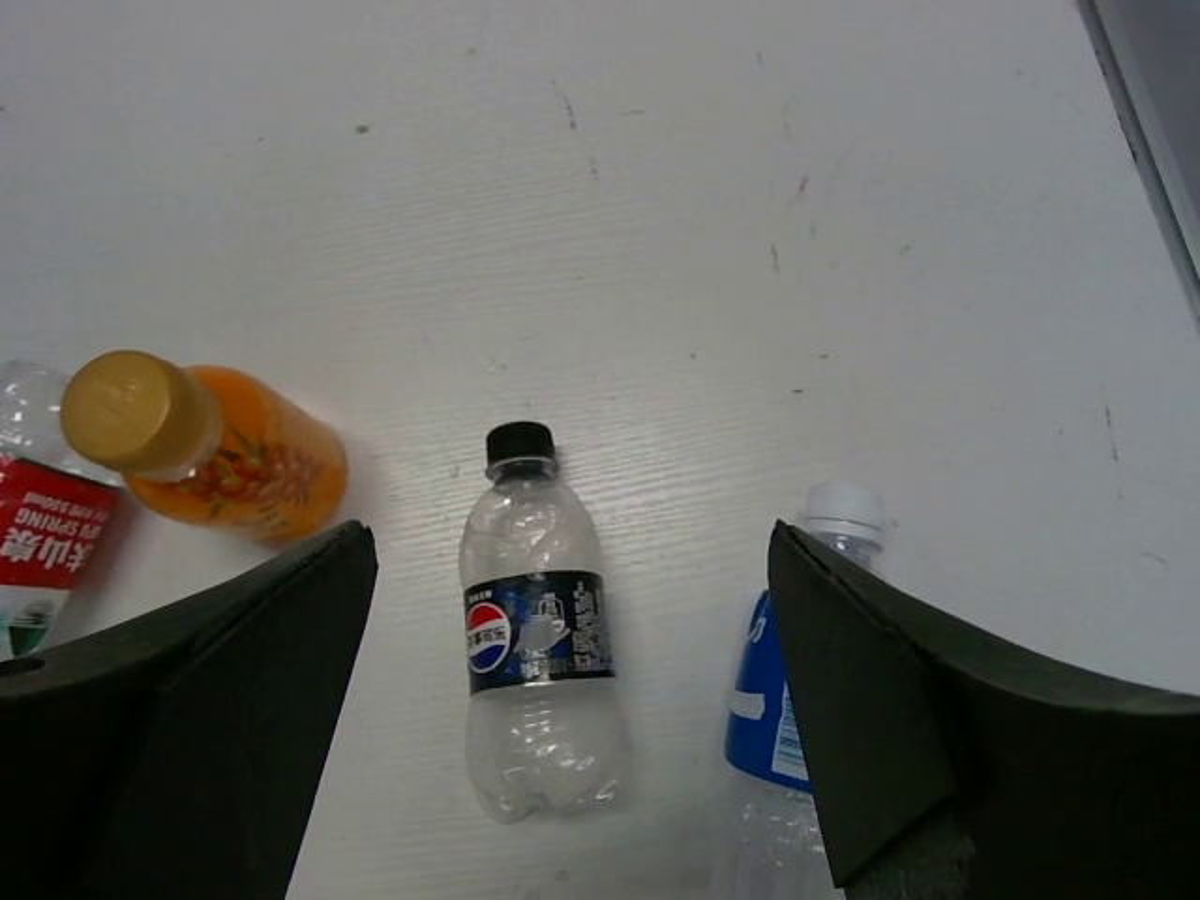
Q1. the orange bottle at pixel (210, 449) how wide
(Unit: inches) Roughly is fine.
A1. 2

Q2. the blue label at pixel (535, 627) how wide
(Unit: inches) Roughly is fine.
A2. 2

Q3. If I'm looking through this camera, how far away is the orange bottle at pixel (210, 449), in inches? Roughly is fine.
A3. 10

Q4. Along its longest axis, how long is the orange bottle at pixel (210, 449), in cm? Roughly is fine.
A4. 12

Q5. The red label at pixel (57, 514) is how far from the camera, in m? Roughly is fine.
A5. 0.31

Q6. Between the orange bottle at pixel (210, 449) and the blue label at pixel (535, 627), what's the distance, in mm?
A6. 132

